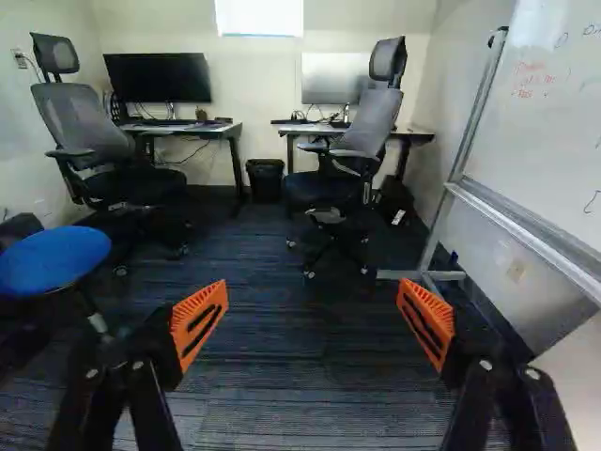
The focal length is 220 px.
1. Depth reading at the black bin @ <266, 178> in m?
2.24
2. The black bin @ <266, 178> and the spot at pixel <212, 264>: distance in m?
1.07
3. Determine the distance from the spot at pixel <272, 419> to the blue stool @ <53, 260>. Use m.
0.89
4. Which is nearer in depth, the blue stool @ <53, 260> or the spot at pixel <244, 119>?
blue stool @ <53, 260>
